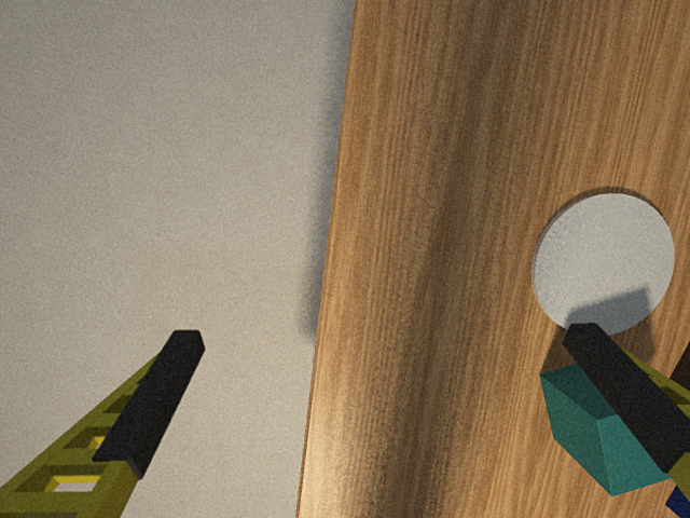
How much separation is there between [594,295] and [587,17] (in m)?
0.163

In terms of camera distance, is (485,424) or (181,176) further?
(181,176)

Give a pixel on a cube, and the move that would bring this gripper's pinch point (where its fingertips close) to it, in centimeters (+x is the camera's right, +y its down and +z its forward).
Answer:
[595, 433], offset (12.3, 7.1, 8.3)

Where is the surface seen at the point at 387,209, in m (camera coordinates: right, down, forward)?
(0.026, -0.029, 0.201)

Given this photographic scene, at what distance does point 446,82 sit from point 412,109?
25 mm

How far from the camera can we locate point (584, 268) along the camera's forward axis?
0.686ft

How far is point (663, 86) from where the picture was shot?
0.199 meters

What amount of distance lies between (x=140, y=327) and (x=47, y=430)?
361mm

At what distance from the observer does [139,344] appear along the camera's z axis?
0.820 metres

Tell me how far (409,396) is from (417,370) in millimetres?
19

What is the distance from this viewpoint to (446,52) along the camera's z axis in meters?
0.190

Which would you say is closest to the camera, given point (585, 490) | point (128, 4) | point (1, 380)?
point (585, 490)

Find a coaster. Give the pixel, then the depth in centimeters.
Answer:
(603, 262), 20.9 centimeters

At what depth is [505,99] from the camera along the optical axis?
19.6 centimetres

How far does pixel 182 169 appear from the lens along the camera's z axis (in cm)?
76.6

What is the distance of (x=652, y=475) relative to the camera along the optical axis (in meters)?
0.181

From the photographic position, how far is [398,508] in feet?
0.760

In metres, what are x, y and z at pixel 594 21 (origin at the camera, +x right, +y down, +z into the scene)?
(0.143, -0.136, 0.192)

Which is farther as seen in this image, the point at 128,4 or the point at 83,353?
the point at 83,353
